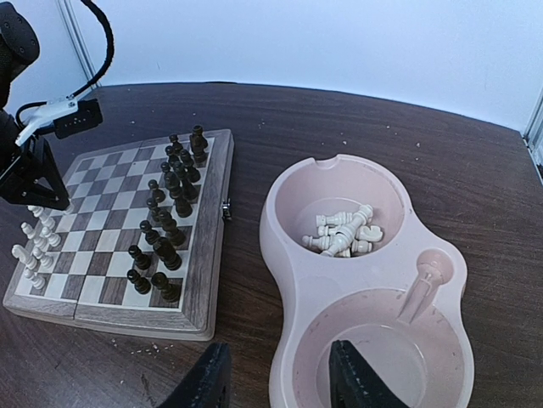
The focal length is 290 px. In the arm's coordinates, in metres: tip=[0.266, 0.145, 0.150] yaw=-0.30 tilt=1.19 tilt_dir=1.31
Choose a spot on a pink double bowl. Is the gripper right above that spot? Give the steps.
Pink double bowl: pixel (389, 299)
Where the gripper would land: (294, 387)
Offset right in the image: about 0.073 m
Offset up in the image: about 0.061 m
Image right, in the arm's axes = (cos(yaw), sin(yaw)) = (cos(-0.30), sin(-0.30)) = (0.955, -0.296)
Image up, in the arm's axes = (-sin(yaw), cos(yaw)) = (0.296, 0.955)
Move = offset right * image right + offset up * image up = 0.073 * (0.955, -0.296) + 0.061 * (0.296, 0.955) = (0.088, 0.037) m
Goal = tip + move = (0.266, 0.145) + (0.088, 0.037) = (0.354, 0.182) m
Length of the move = sqrt(0.088^2 + 0.037^2) = 0.095 m
Lined up (within 0.02 m)? 0.095 >= 0.02, so no
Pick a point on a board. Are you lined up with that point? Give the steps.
Board: pixel (87, 292)
Where the gripper would land: (294, 387)
Offset right in the image: about -0.207 m
Offset up in the image: about 0.077 m
Image right, in the arm's axes = (cos(yaw), sin(yaw)) = (cos(-0.30), sin(-0.30)) = (0.955, -0.296)
Image up, in the arm's axes = (-sin(yaw), cos(yaw)) = (0.296, 0.955)
Move = offset right * image right + offset up * image up = -0.207 * (0.955, -0.296) + 0.077 * (0.296, 0.955) = (-0.175, 0.135) m
Goal = tip + move = (0.266, 0.145) + (-0.175, 0.135) = (0.091, 0.280) m
Length of the move = sqrt((-0.175)^2 + 0.135^2) = 0.221 m
Lined up (within 0.02 m)? 0.221 >= 0.02, so no
